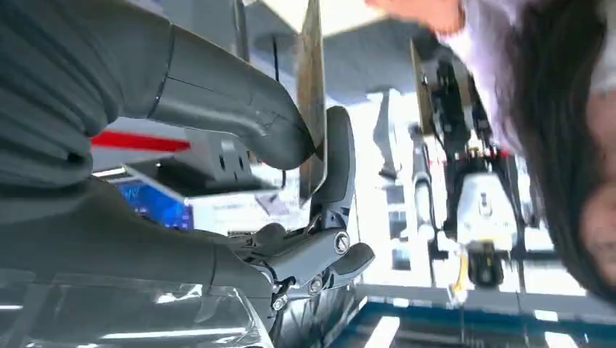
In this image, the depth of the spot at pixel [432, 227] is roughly 1734 mm.
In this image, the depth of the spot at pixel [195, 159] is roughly 1047 mm.
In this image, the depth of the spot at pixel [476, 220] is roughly 1579 mm.
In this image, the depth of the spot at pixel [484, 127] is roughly 1649 mm.
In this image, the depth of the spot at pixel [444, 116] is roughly 1706 mm.
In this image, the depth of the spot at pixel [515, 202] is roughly 1562 mm.
